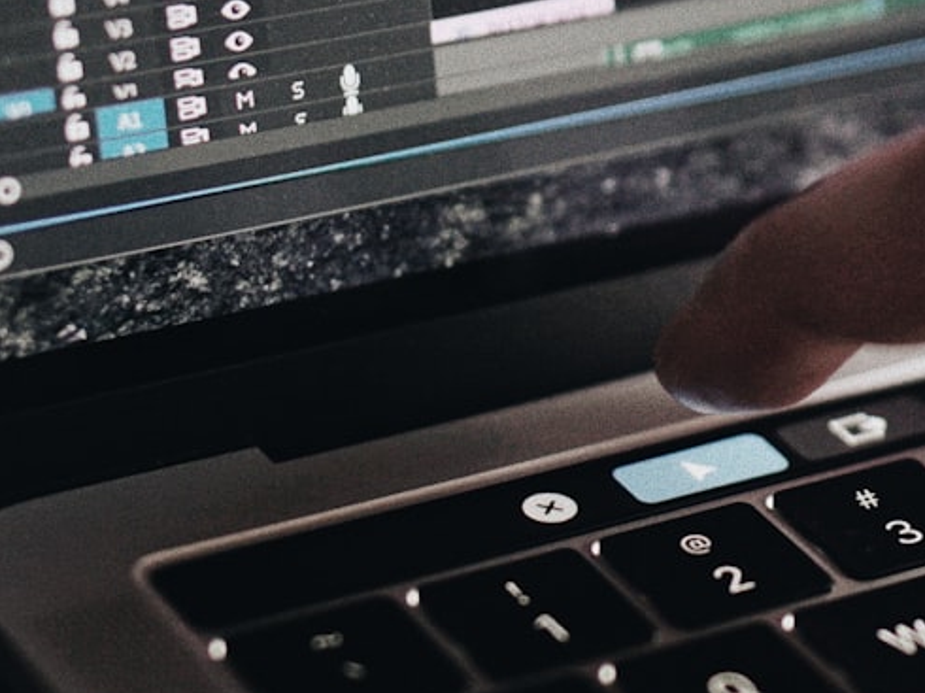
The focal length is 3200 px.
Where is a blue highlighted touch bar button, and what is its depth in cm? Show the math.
Pixel: (701, 469)
Edges: (616, 480), (780, 454)
Span in the image = sqrt((780 - 616)**2 + (480 - 454)**2) = 166 px
Actual span ~ 1.5 cm
Distance from the camera = focal length * actual span / span in the image = 3200 * 1.5 / 166 = 28.9 cm
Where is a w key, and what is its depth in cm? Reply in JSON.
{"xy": [910, 641], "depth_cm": 27.7}
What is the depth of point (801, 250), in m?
0.279
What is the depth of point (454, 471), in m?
0.297
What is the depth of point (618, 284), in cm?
31.4
